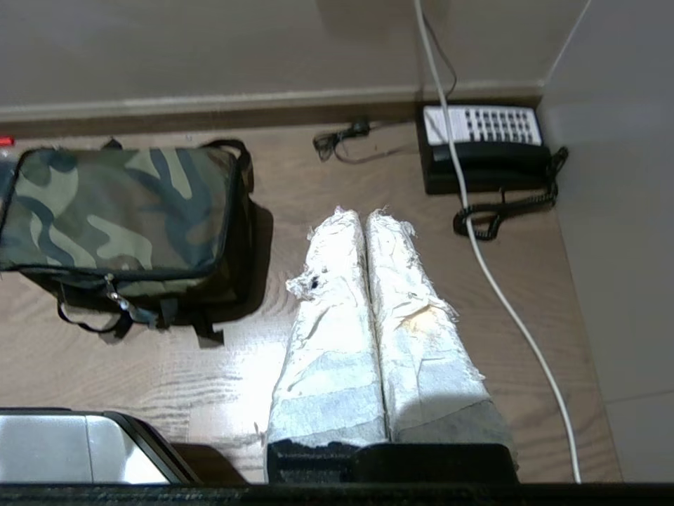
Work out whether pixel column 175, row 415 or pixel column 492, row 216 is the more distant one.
Pixel column 492, row 216.

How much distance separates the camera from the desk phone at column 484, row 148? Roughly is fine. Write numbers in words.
Seventy-five centimetres.

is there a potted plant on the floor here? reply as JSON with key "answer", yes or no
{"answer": "no"}

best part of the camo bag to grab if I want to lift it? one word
Strap

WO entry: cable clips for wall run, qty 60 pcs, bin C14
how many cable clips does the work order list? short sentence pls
The work order lists 60 pcs of cable clips.

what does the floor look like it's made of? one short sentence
It looks like wood or wood-effect laminate.

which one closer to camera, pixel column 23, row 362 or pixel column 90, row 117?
Pixel column 23, row 362.

